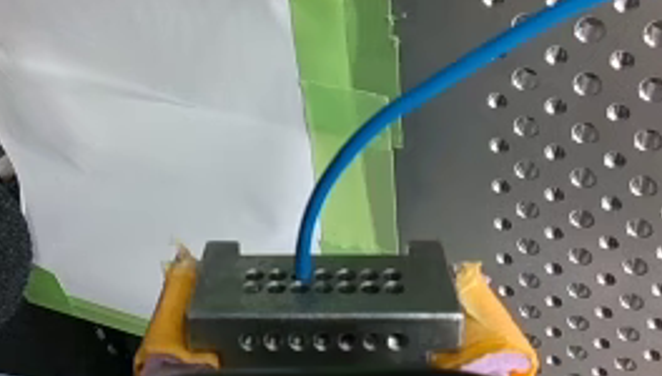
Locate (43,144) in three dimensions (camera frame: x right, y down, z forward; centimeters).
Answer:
(-17.8, -2.7, 46.3)

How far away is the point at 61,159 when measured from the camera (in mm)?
459

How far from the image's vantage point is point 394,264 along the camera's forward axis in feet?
0.375

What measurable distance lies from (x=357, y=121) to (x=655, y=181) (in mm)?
113

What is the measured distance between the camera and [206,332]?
0.344 feet

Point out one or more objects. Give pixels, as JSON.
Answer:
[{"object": "blue cable", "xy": [525, 26]}]

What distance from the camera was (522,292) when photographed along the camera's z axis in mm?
330

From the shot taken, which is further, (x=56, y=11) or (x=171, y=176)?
(x=171, y=176)

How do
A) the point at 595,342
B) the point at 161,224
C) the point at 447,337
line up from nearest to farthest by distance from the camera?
1. the point at 447,337
2. the point at 595,342
3. the point at 161,224

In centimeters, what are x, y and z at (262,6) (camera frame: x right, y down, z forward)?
(-2.7, -7.1, 29.2)

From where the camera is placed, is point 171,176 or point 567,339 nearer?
point 567,339

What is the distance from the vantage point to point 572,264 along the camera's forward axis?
1.008 ft

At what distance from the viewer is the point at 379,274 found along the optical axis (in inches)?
4.41

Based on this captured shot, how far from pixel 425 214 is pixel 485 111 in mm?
64

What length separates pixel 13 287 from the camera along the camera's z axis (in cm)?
51.4

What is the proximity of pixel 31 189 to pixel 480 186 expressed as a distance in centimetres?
33.1

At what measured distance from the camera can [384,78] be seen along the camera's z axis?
0.287 meters

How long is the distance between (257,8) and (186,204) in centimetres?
14.7
